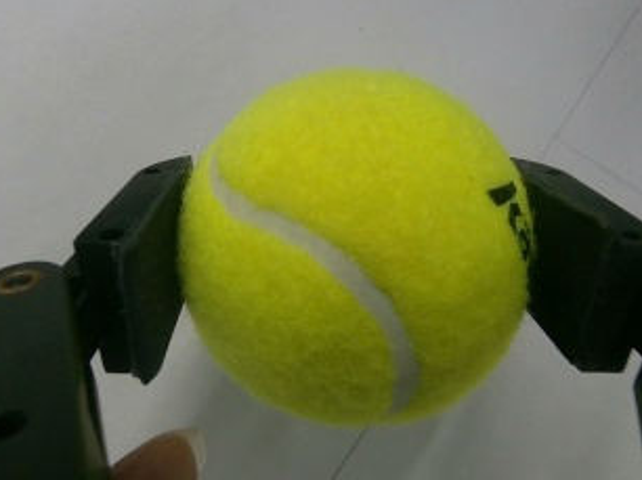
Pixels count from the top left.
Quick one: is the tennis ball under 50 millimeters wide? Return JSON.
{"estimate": false}
